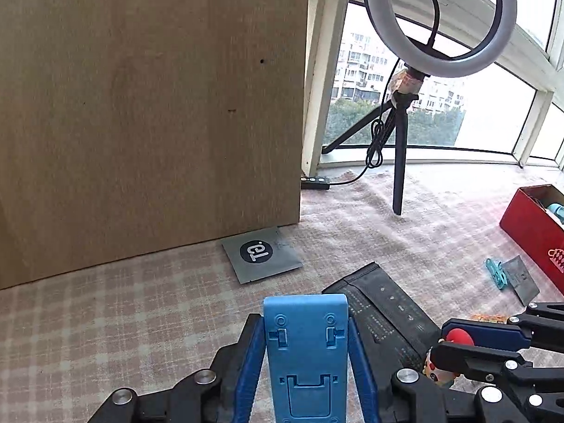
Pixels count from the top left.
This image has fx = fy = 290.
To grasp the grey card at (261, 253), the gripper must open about 7 centimeters.
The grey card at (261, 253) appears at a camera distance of 32 centimeters.
